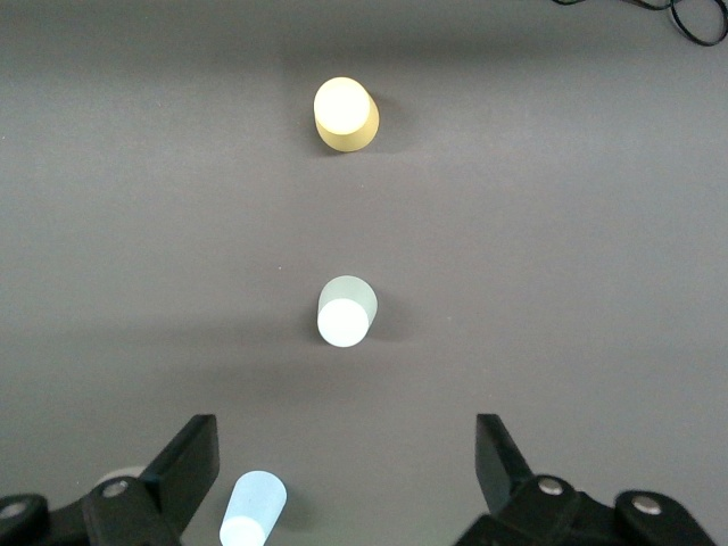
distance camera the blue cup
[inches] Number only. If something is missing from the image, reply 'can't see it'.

22.0

